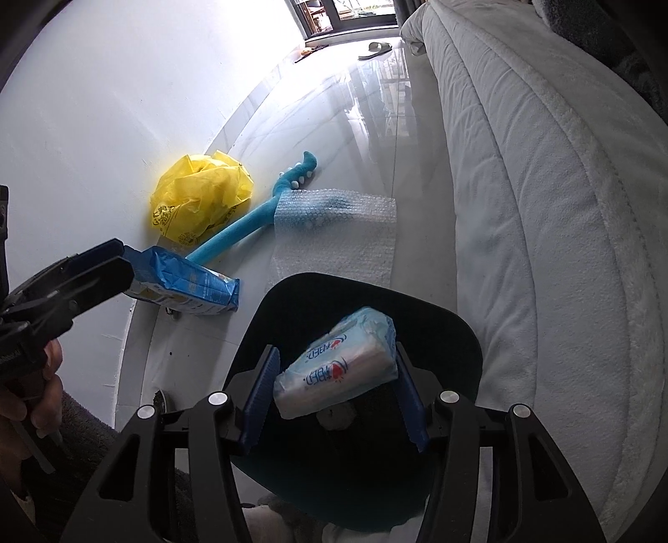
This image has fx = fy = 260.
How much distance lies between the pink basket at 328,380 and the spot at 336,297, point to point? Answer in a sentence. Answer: The camera can't see the pink basket from here.
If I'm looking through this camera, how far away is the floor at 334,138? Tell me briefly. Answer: Depth: 29.6 in.
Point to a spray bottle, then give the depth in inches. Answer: I can't spot any spray bottle.
